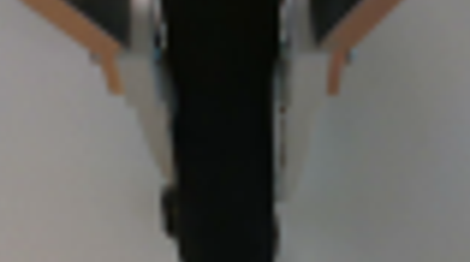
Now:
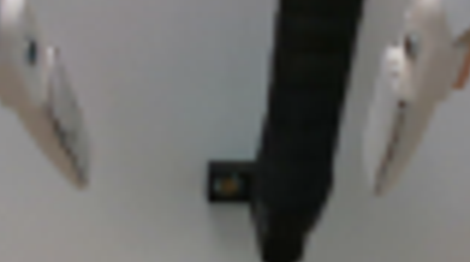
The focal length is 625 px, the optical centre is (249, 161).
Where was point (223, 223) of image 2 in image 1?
out of view
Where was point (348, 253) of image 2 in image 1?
out of view
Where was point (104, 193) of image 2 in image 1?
out of view
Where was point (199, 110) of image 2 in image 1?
out of view
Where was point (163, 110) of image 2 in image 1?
out of view
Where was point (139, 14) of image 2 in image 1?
out of view
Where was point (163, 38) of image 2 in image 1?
out of view
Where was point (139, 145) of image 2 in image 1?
out of view
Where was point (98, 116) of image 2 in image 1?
out of view
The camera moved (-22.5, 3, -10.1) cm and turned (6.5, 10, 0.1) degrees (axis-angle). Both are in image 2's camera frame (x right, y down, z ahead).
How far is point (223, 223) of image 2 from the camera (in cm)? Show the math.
In image 1: out of view, so can't triangulate
Depth by eye ≈ 32.8 cm
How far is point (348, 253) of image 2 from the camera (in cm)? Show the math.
In image 1: out of view, so can't triangulate
Depth by eye ≈ 34.6 cm
